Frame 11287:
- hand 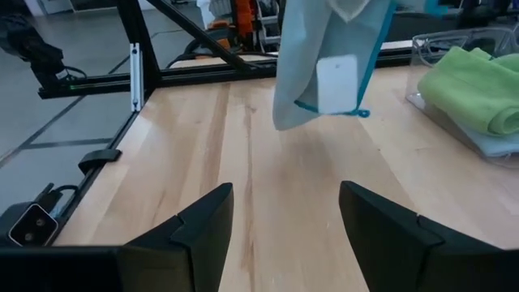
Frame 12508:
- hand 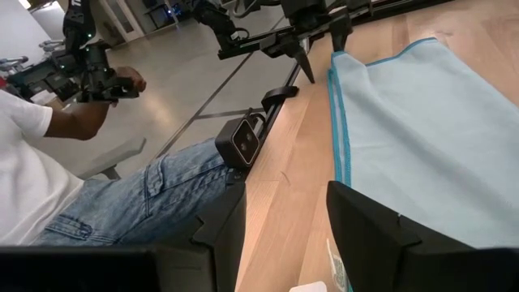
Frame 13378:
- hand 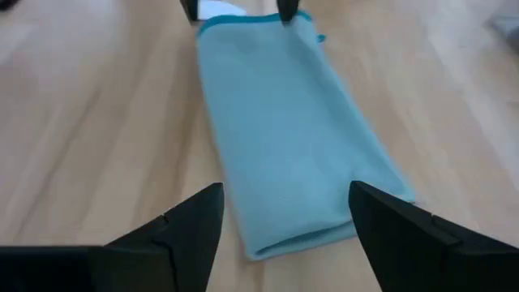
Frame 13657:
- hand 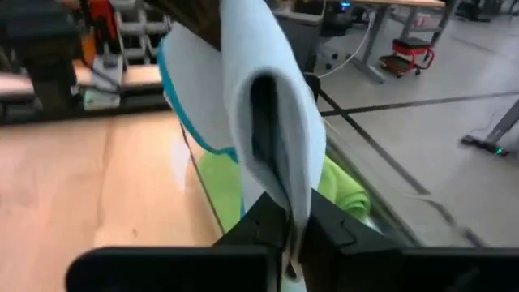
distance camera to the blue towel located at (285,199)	3.3 inches
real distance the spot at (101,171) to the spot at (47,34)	7.0 inches
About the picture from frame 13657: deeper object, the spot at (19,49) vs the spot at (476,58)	the spot at (476,58)
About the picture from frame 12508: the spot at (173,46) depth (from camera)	181.5 inches
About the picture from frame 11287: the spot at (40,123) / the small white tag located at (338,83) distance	105.4 inches
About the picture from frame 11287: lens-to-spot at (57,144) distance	75.8 inches
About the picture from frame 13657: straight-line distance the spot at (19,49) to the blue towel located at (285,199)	15.8 inches
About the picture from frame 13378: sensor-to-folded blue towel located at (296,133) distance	7.1 inches
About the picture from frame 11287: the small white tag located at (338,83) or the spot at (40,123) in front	the small white tag located at (338,83)
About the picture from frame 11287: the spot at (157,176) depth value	14.8 inches
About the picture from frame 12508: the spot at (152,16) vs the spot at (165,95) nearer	the spot at (165,95)
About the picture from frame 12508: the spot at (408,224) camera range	2.7 inches
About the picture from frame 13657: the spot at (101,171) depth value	13.1 inches
